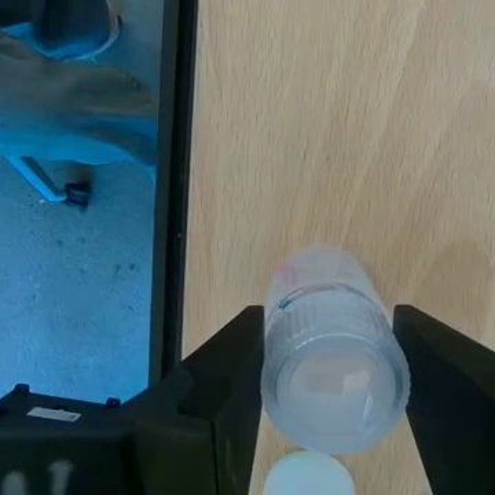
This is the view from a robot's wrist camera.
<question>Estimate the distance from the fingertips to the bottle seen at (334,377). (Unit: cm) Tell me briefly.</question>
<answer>approx 2.3 cm</answer>
